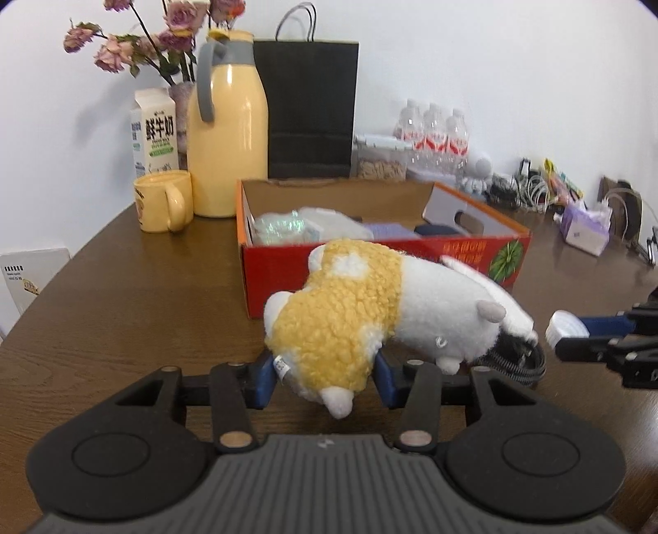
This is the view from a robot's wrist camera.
<question>What's the distance to the black paper bag at (309, 107) from the camera position in inches?</question>
<answer>20.9</answer>
<question>how much deeper in the frame is the milk carton at (154, 132) than the white bottle cap at (566, 329)
Report lengths in inches.</question>
<answer>10.9</answer>
<question>How far does the camera sit from the yellow mug at (163, 201) in inches?</question>
<answer>15.3</answer>
<question>Find the depth of the red cardboard box at (288, 269). Report lengths in inches.</question>
<answer>9.4</answer>
<question>I'm wondering how far the red cardboard box at (288, 269) is from the white bottle cap at (566, 329). Report lengths in inches.</question>
<answer>8.6</answer>
<question>From the camera, how far is the yellow thermos jug at (226, 136) in inches?</question>
<answer>16.2</answer>
